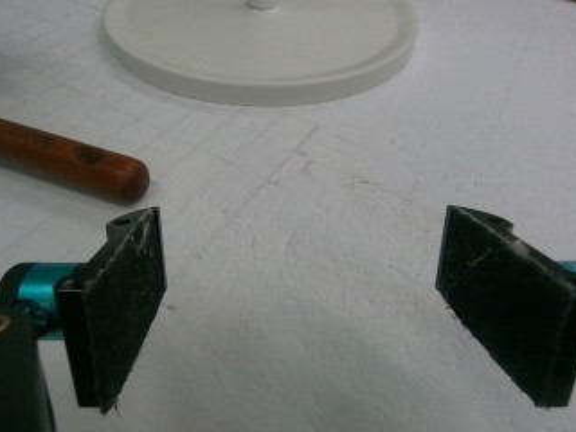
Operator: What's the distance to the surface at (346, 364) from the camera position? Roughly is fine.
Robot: Depth: 12 cm.
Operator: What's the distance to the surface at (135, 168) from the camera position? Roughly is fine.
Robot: Depth: 15 cm.
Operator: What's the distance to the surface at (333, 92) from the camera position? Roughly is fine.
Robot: Depth: 21 cm.
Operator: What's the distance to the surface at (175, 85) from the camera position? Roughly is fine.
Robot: Depth: 20 cm.
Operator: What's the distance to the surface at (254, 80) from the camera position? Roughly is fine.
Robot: Depth: 20 cm.
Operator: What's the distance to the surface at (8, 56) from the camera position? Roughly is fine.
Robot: Depth: 22 cm.
